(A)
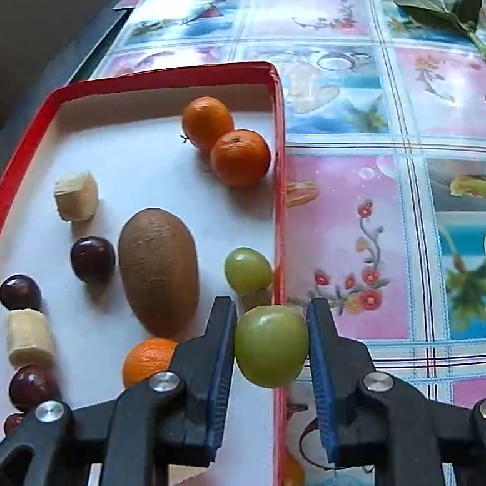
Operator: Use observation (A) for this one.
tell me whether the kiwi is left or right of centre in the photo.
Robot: left
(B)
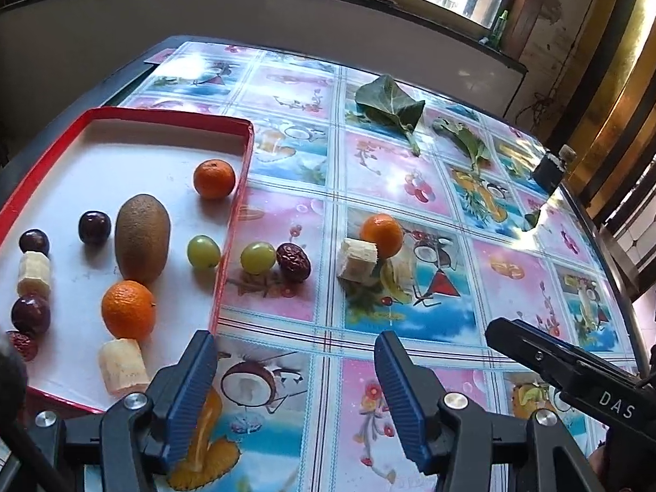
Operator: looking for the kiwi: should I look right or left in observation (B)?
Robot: left
